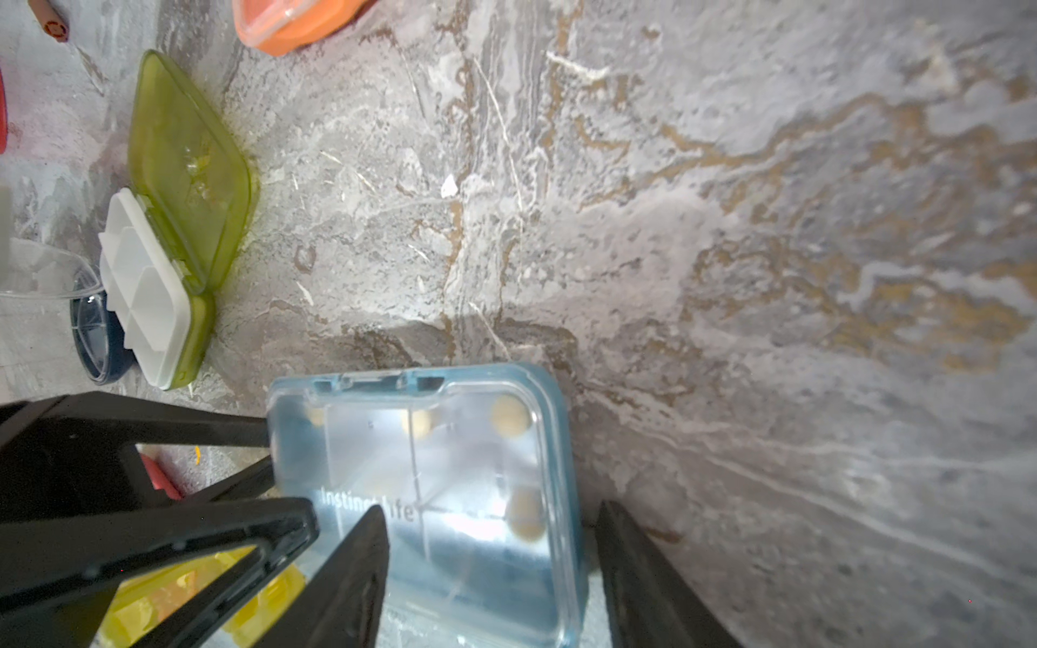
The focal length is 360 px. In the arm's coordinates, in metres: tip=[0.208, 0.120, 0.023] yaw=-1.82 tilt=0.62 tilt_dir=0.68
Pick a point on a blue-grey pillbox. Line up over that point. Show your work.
Blue-grey pillbox: pixel (425, 483)
Spot straight below the gripper: (500, 526)
Error right in the picture ≈ -0.020 m
Error up in the picture ≈ 0.007 m
Picture right, in the arm's axes = (cos(yaw), sin(yaw)) = (cos(-1.82), sin(-1.82)) = (-0.247, -0.969)
Picture up, in the arm's axes = (-sin(yaw), cos(yaw)) = (0.969, -0.247)
Move = error right × picture right + error up × picture up = -0.020 × (-0.247, -0.969) + 0.007 × (0.969, -0.247) = (0.012, 0.018) m
New position = tip + move = (0.208, 0.120) + (0.012, 0.018) = (0.220, 0.138) m
Length of the move = √(0.012² + 0.018²) = 0.022 m
Lined up before moving (within 0.02 m)? 0.022 ≥ 0.02, so no
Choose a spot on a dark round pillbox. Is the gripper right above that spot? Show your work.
Dark round pillbox: pixel (92, 336)
Spot straight below the gripper: (500, 526)
Error right in the picture ≈ -0.313 m
Error up in the picture ≈ 0.022 m
Picture right, in the arm's axes = (cos(yaw), sin(yaw)) = (cos(-1.82), sin(-1.82)) = (-0.247, -0.969)
Picture up, in the arm's axes = (-sin(yaw), cos(yaw)) = (0.969, -0.247)
Move = error right × picture right + error up × picture up = -0.313 × (-0.247, -0.969) + 0.022 × (0.969, -0.247) = (0.099, 0.298) m
New position = tip + move = (0.208, 0.120) + (0.099, 0.298) = (0.307, 0.418) m
Length of the move = √(0.099² + 0.298²) = 0.314 m
Lined up (within 0.02 m)? 0.314 ≥ 0.02, so no
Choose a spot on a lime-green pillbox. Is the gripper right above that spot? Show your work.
Lime-green pillbox: pixel (185, 185)
Spot straight below the gripper: (500, 526)
Error right in the picture ≈ -0.187 m
Error up in the picture ≈ 0.102 m
Picture right, in the arm's axes = (cos(yaw), sin(yaw)) = (cos(-1.82), sin(-1.82)) = (-0.247, -0.969)
Picture up, in the arm's axes = (-sin(yaw), cos(yaw)) = (0.969, -0.247)
Move = error right × picture right + error up × picture up = -0.187 × (-0.247, -0.969) + 0.102 × (0.969, -0.247) = (0.145, 0.156) m
New position = tip + move = (0.208, 0.120) + (0.145, 0.156) = (0.353, 0.276) m
Length of the move = √(0.145² + 0.156²) = 0.213 m
Lined up (within 0.02 m)? 0.213 ≥ 0.02, so no
